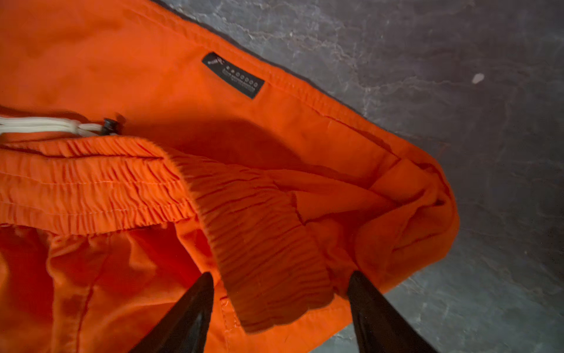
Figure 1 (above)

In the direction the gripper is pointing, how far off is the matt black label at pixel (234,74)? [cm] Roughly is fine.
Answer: 8 cm
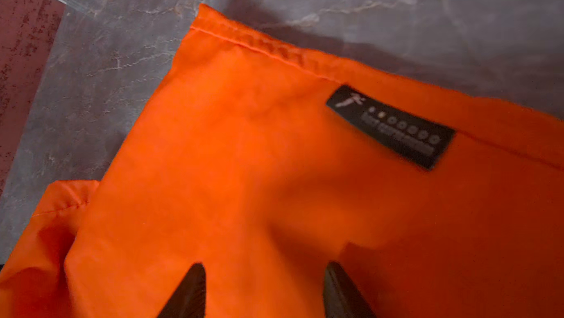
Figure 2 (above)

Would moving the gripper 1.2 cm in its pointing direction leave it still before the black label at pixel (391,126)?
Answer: yes
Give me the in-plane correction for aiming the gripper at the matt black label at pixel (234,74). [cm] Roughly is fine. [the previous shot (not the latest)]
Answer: left: 3 cm; up: 8 cm
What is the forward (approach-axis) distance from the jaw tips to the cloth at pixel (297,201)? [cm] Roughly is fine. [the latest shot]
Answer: 2 cm
